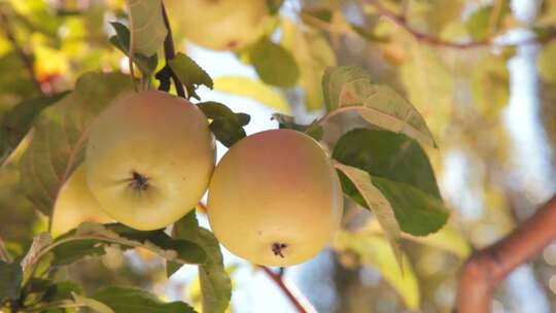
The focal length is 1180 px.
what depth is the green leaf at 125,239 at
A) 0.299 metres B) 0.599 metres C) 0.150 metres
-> B)
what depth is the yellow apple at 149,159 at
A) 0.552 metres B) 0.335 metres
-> A)
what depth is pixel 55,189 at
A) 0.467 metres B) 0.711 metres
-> B)
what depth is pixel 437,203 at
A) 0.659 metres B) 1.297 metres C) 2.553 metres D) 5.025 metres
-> A)
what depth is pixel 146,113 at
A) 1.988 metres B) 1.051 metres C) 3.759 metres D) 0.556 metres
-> D)
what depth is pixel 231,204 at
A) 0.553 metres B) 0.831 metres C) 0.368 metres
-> A)
